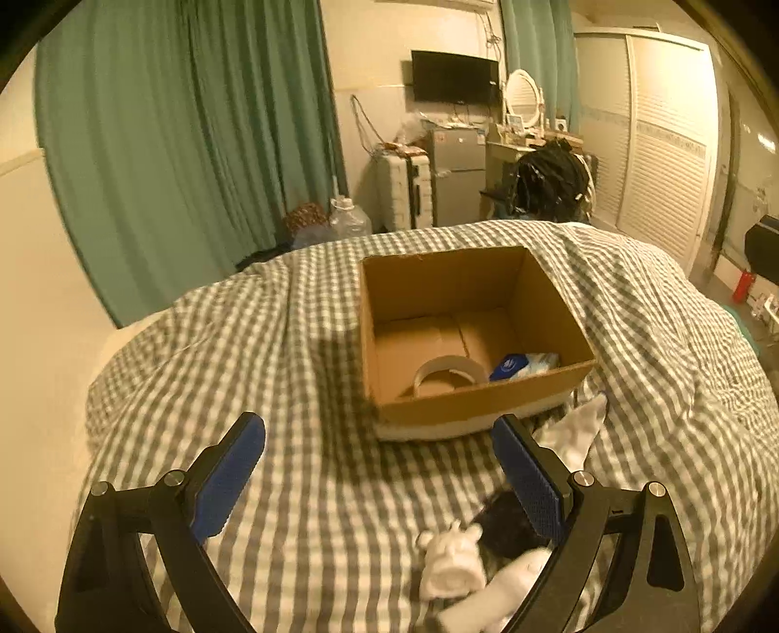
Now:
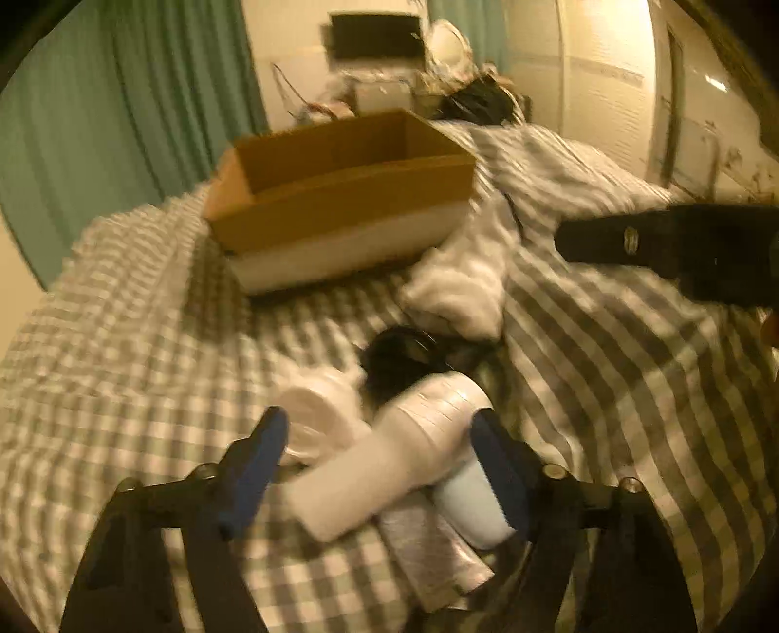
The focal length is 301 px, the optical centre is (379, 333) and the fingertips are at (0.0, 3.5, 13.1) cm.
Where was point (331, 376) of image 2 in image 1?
[465, 544]
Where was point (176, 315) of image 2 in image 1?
[317, 460]
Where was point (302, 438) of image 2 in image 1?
[447, 587]
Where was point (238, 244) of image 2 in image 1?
[392, 419]
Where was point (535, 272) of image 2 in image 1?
[609, 469]
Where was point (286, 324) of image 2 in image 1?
[415, 472]
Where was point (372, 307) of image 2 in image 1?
[483, 462]
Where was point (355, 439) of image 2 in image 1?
[482, 588]
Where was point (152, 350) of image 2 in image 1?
[305, 500]
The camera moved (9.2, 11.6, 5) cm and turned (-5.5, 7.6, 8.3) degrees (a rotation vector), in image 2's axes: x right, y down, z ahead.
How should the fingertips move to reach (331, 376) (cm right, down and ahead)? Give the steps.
Same point in image 1: (465, 544)
Lens distortion: too large to triangulate
Depth ≈ 15.5 cm
Right of the camera = (x − centre x) × depth / focal length = (331 − 379) × 15.5 / 301 = -2.5 cm
Down from the camera = (y − centre y) × depth / focal length = (376 − 333) × 15.5 / 301 = 2.2 cm
From the fingertips = (right, down, depth) − fingertips = (-2.5, 2.2, 15.5) − (0.0, 3.5, 13.1) = (-2.5, -1.3, 2.4) cm
Is that point where the fingertips would close? no
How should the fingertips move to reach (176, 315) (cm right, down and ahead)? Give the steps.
Same point in image 1: (317, 460)
Lens distortion: too large to triangulate
Depth ≈ 20.2 cm
Right of the camera ≈ -16.4 cm
Down from the camera ≈ -1.5 cm
From the fingertips = (right, down, depth) − fingertips = (-16.4, -1.5, 20.2) − (0.0, 3.5, 13.1) = (-16.4, -5.0, 7.1) cm
Is that point where the fingertips would close? no
